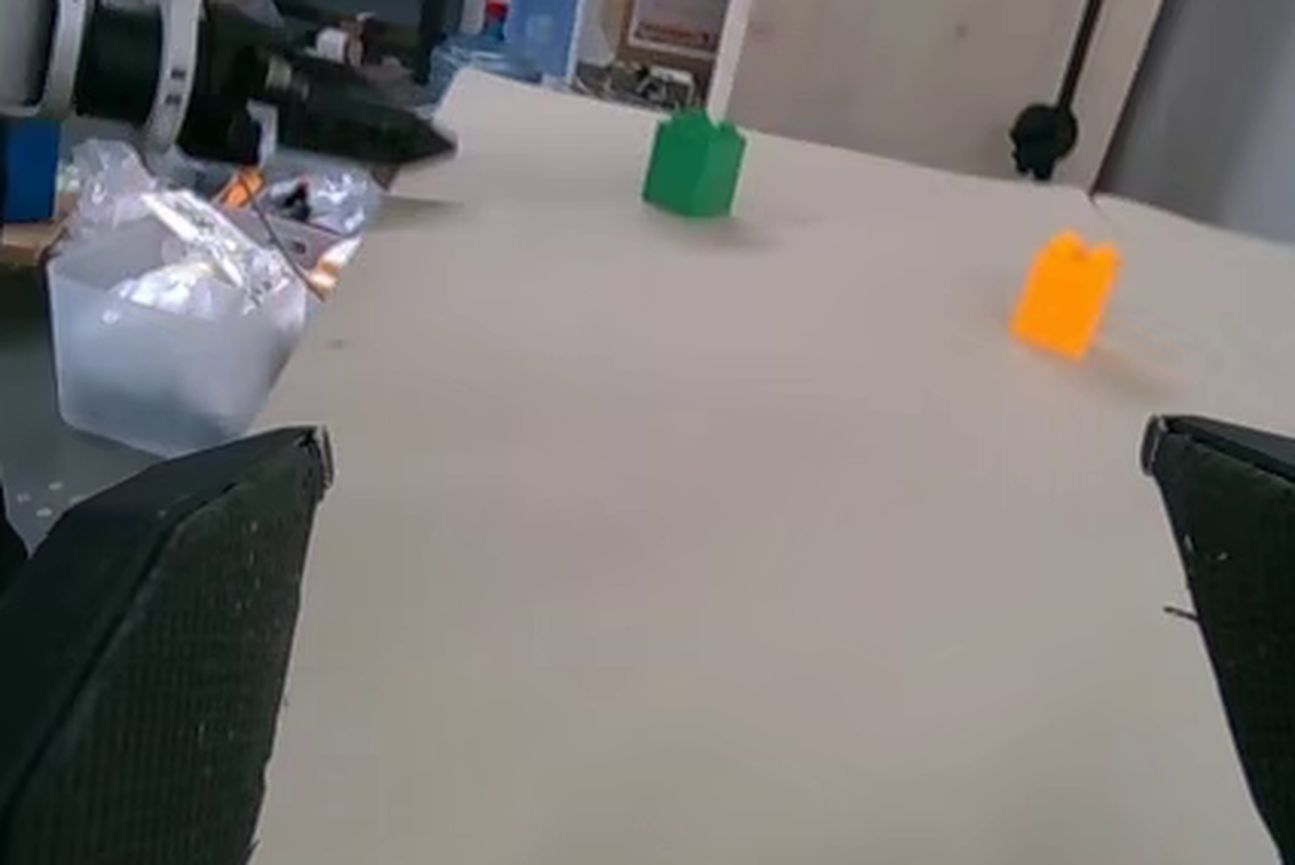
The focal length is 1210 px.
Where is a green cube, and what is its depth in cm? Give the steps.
Position in the image: (697, 151)
Opposite edges: (685, 214), (708, 113)
Apparent size = sqrt((708 - 685)^2 + (214 - 113)^2) = 104 px
True size: about 4.9 cm
Depth = focal length * true size / apparent size = 1210 * 4.9 / 104 = 57.0 cm
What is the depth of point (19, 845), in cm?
5.5
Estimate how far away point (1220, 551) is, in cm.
9.2
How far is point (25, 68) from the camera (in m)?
0.415
